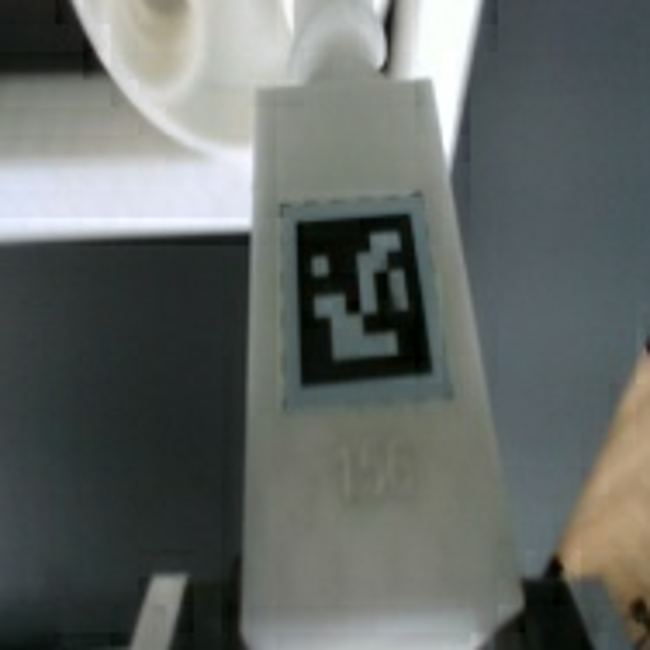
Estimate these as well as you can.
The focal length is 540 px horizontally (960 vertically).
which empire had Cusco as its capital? The Inca Empire
The spot at pixel <620, 489> is less than 80 cm from camera, true? Answer in JSON. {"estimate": false}
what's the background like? Plain dark grey surface
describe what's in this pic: A blurry close-up of a pale tapered piece with a black and white square marker on it and 156 embossed below, reaching up to a white part with a rounded edge.
The point at <188, 46>: more than 10 cm from the lens or not? Answer in JSON. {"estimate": true}
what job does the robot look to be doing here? Probably fitting parts together
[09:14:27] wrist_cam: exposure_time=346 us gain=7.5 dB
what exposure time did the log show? 346 us
